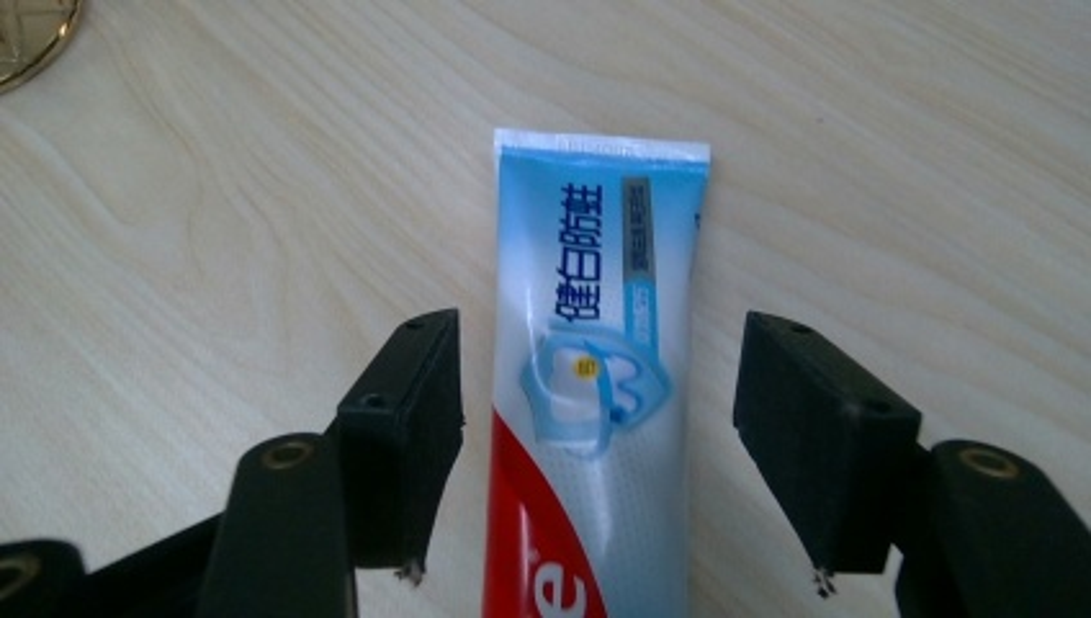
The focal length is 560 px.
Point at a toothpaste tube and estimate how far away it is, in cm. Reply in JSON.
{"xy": [600, 194], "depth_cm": 14.4}
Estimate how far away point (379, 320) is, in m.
0.151
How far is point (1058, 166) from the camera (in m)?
0.154
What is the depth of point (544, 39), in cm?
17.5
